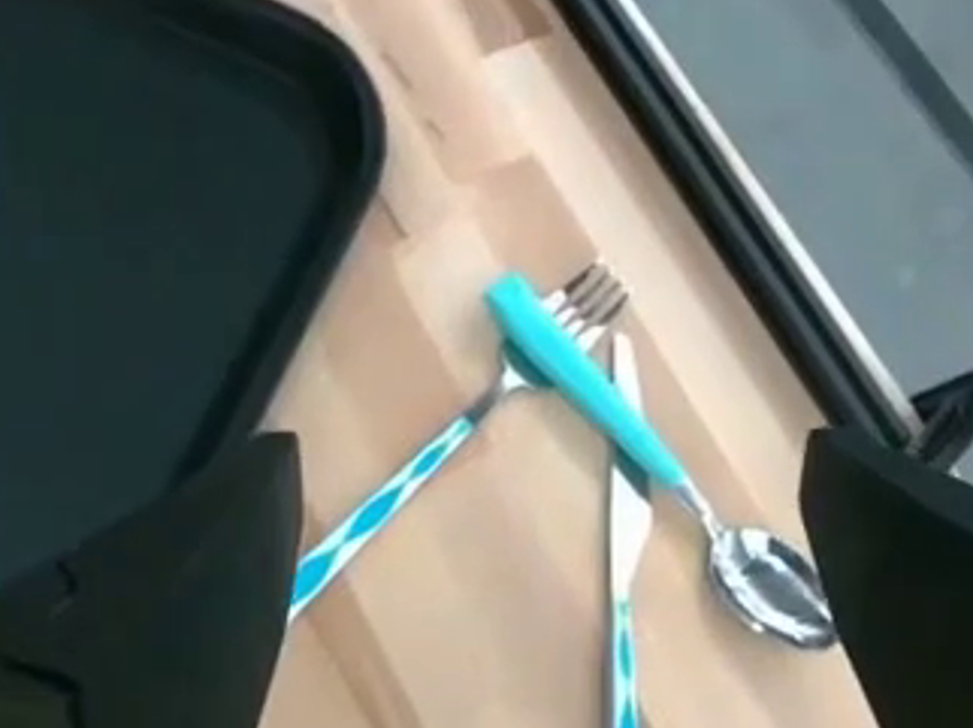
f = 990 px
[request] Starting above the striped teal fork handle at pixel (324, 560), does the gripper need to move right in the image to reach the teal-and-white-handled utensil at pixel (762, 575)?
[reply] yes
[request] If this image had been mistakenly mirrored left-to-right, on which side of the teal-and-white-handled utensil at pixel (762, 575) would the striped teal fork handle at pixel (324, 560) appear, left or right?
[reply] right
